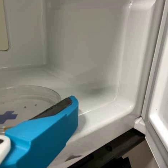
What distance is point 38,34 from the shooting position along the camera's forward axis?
0.348 metres

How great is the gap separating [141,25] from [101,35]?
2.66 inches

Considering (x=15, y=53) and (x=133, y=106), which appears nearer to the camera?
(x=133, y=106)

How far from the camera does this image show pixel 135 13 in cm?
19.8

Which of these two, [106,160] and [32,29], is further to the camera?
[32,29]

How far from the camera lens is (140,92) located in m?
0.215

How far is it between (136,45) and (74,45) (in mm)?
126

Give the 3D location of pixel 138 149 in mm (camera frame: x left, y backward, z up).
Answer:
(-79, -237, -97)

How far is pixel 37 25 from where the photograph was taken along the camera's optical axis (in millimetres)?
341

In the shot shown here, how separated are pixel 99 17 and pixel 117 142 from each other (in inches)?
7.19

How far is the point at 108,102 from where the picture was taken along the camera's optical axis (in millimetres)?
237

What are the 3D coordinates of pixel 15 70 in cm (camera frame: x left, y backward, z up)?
(13.8, -33.5, 2.6)

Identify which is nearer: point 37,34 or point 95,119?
point 95,119

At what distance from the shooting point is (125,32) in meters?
0.213

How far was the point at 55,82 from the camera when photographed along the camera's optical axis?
29.9 centimetres

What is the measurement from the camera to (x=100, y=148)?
0.208 metres

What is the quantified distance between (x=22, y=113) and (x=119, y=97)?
0.438 feet
